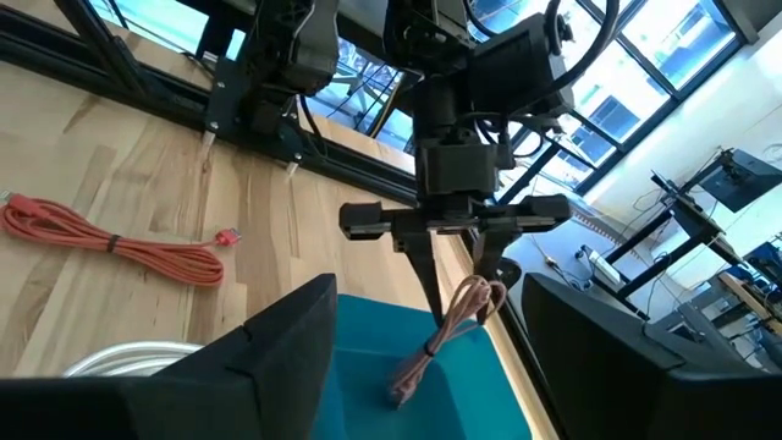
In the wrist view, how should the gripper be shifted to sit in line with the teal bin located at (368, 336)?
Go 3.9 cm to the left and 17.3 cm down.

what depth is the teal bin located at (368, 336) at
Depth: 36.6 cm.

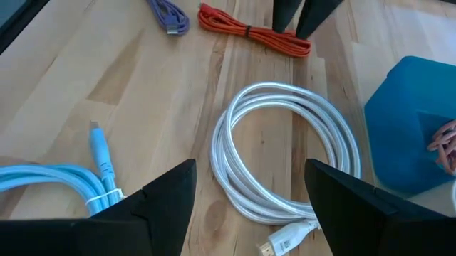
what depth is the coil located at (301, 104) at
Depth: 25.8 cm.

